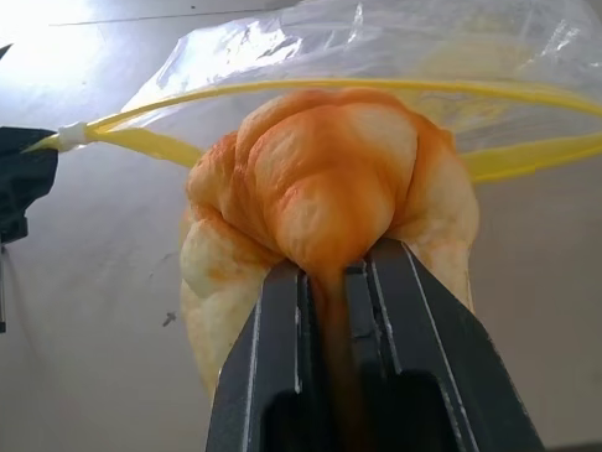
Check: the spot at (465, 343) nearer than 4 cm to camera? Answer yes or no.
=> No.
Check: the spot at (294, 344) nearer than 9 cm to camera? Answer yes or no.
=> Yes.
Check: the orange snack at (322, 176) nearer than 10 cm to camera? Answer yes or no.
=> Yes.
